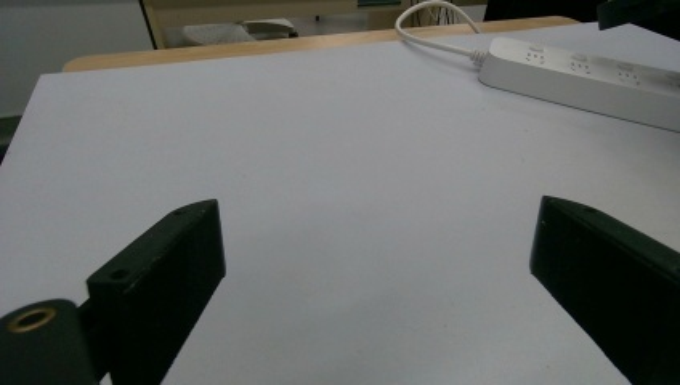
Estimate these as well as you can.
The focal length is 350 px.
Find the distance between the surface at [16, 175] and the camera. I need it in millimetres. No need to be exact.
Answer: 227
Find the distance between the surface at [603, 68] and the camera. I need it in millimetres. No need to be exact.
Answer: 339
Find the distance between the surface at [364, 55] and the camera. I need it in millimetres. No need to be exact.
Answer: 401
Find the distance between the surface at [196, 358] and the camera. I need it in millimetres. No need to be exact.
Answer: 151
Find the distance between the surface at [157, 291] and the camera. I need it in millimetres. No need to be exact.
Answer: 66
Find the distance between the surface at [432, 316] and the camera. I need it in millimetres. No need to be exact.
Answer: 171
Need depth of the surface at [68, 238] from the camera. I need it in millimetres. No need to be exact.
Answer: 193
